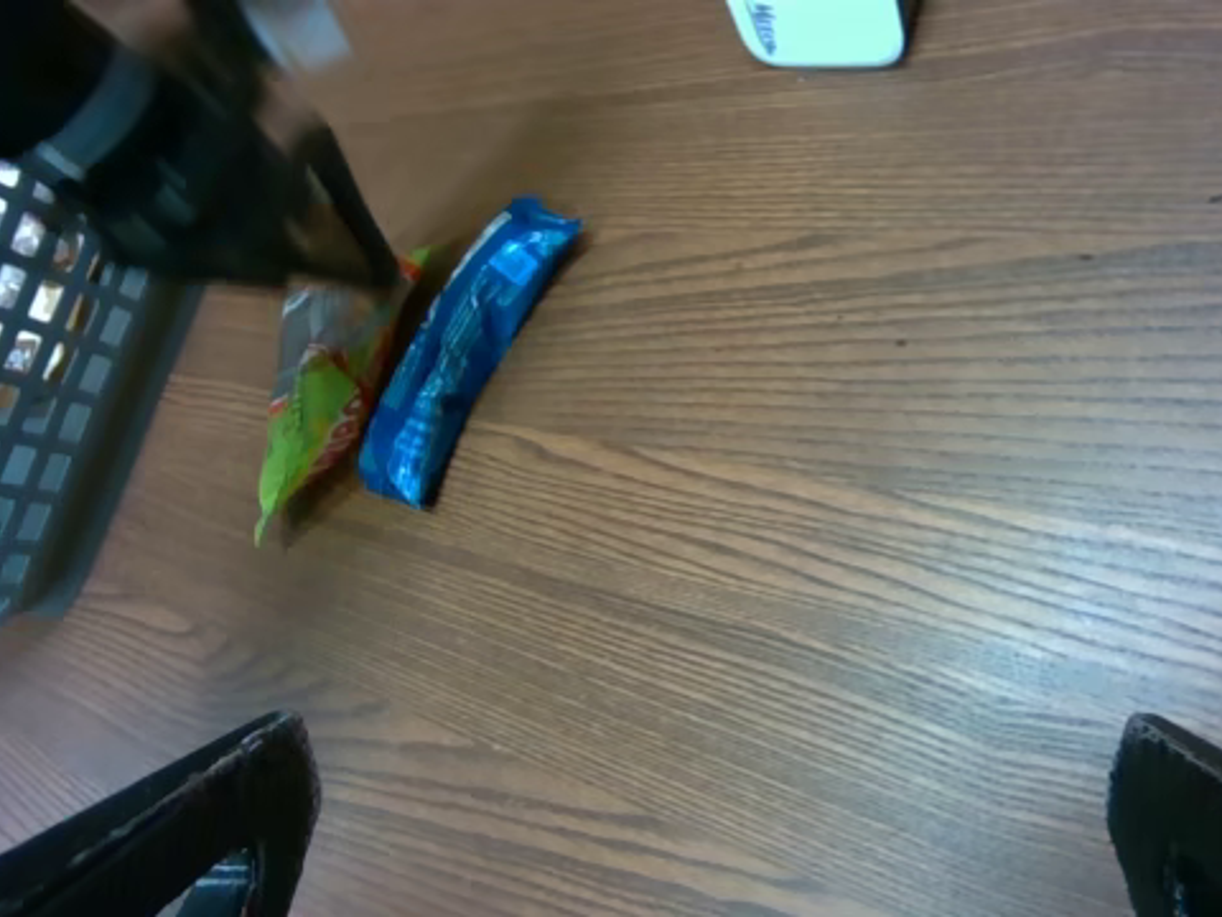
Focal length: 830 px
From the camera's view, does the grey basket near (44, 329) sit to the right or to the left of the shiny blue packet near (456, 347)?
left

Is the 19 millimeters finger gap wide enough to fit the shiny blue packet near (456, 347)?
no

